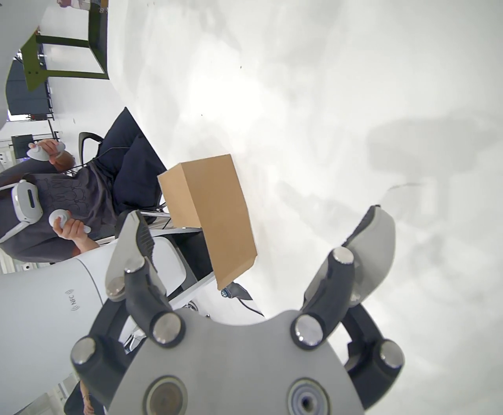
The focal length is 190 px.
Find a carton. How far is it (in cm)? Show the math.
Pixel: (213, 212)
Edge pixels: (192, 161), (231, 282)
Size in the image = sqrt((231 - 192)^2 + (282 - 161)^2) = 127 px
Physical size ≈ 17.0 cm
Distance from the camera = focal length * physical size / size in the image = 190 * 17.0 / 127 = 25.4 cm
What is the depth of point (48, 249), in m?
0.686
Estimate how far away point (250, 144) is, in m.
0.239
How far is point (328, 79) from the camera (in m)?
0.156
